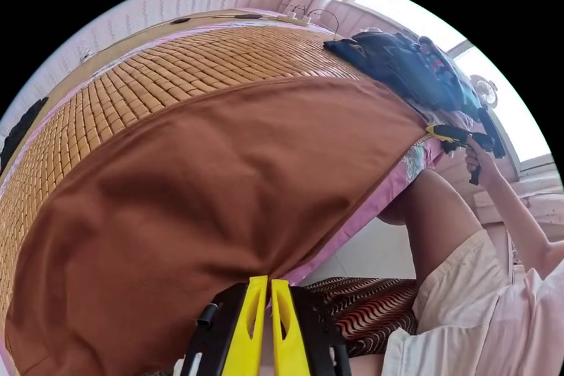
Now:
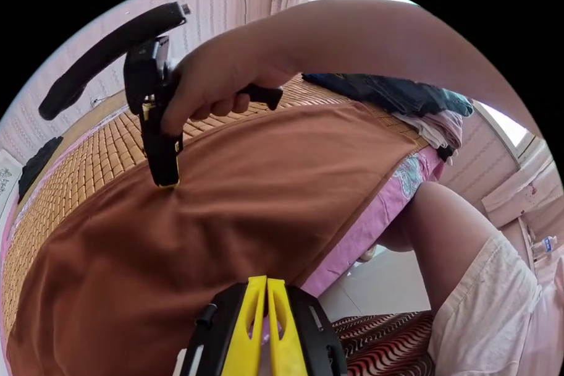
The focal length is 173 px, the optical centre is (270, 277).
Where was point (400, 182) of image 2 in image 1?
[406, 167]
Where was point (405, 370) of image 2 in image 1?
[392, 322]
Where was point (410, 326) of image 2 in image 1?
[395, 289]
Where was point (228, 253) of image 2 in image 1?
[265, 209]
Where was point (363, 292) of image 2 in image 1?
[350, 255]
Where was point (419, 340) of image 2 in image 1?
[403, 300]
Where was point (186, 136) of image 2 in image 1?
[205, 87]
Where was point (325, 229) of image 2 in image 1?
[345, 198]
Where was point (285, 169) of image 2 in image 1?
[314, 138]
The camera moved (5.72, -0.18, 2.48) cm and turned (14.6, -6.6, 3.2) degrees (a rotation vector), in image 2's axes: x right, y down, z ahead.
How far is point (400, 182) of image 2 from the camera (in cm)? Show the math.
In image 1: (406, 167)
Lens distortion: too large to triangulate
Depth by eye ≈ 25.4 cm
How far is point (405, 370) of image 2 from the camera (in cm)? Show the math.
In image 1: (392, 322)
Lens distortion: too large to triangulate
Depth by eye ≈ 17.5 cm
